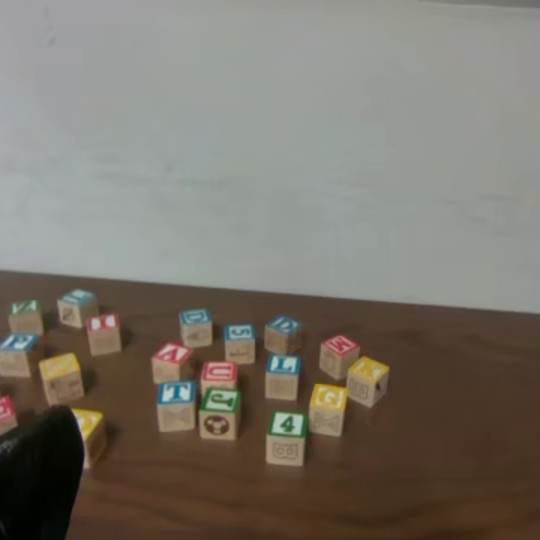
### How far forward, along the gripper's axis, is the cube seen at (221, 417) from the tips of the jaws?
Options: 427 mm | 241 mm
241 mm

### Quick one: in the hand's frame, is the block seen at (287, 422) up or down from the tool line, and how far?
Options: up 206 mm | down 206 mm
down 206 mm

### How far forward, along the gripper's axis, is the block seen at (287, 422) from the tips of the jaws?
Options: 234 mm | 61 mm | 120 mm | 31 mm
234 mm

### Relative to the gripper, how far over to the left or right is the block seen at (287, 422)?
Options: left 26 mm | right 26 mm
left 26 mm

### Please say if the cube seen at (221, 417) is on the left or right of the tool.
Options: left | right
left

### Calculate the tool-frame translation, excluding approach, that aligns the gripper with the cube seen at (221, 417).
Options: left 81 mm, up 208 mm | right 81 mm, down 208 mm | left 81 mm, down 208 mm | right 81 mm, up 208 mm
left 81 mm, down 208 mm

